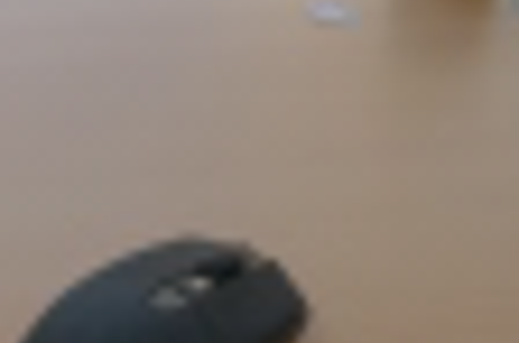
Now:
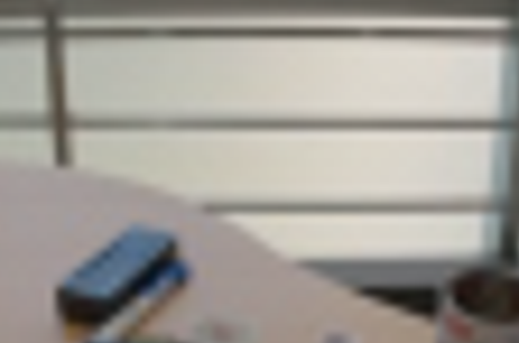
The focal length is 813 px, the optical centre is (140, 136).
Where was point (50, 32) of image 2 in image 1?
out of view
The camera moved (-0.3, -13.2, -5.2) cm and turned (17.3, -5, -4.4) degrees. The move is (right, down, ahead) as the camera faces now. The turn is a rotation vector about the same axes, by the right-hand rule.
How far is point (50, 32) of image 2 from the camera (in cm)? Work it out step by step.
Match in image 1: out of view, so can't triangulate
Depth by eye ≈ 180.4 cm
